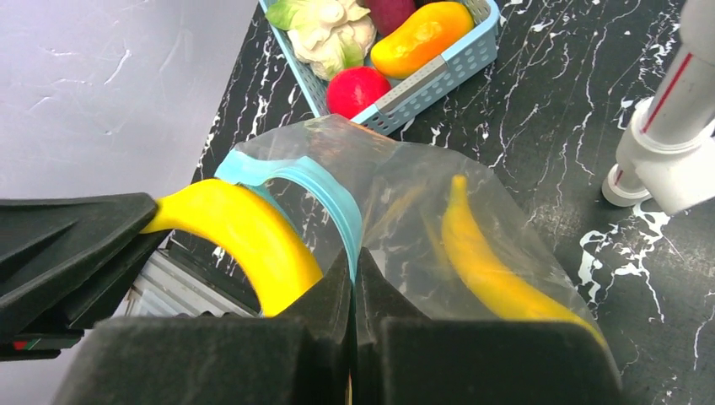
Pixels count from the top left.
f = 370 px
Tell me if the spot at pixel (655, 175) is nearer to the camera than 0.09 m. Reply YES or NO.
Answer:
NO
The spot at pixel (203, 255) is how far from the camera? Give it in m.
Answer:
0.574
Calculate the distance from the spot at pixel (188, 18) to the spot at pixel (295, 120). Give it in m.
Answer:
0.241
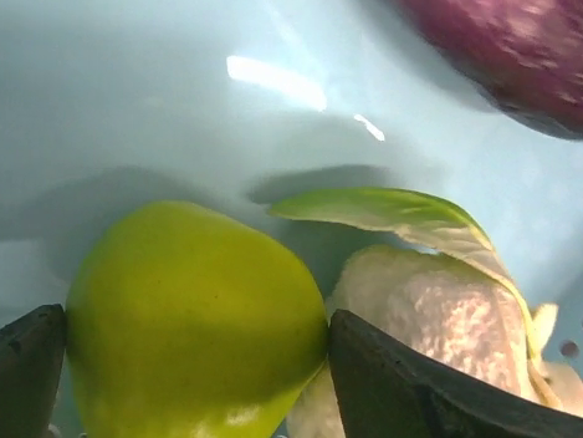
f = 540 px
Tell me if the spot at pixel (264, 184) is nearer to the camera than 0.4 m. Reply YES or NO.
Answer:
YES
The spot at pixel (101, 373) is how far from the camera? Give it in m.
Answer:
0.123
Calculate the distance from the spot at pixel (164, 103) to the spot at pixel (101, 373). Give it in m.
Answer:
0.078
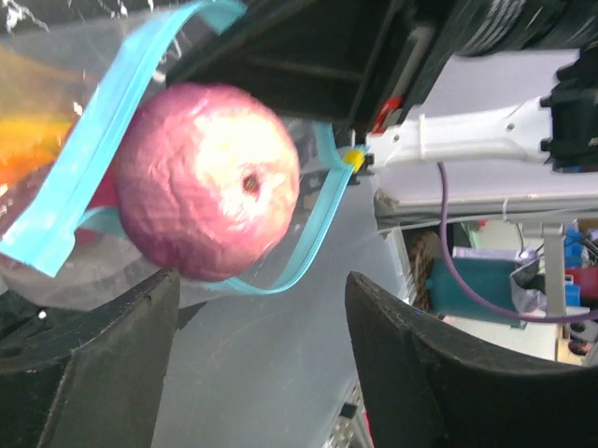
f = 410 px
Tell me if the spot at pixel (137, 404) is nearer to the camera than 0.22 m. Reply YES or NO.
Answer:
YES
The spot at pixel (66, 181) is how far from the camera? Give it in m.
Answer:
0.107
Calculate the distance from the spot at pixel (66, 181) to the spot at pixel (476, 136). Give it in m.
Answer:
0.454
